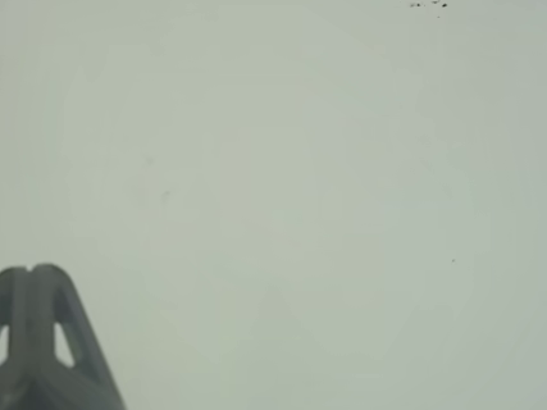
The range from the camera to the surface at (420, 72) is 70.4 centimeters.
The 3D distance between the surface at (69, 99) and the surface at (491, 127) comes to 44.0 centimeters.
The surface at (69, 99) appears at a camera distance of 60.4 centimeters.
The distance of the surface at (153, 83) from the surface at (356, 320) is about 41.7 centimeters.
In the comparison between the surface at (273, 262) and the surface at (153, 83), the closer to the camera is the surface at (153, 83).
